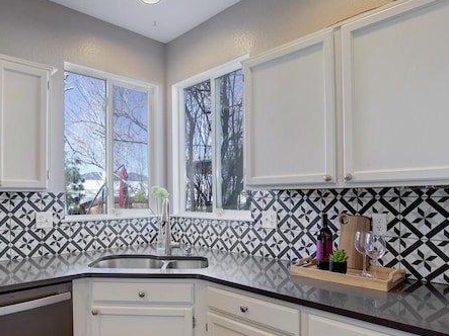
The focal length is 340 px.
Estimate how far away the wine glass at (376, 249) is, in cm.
154.8
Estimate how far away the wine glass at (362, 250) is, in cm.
156.4
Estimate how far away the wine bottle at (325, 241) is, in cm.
180.2
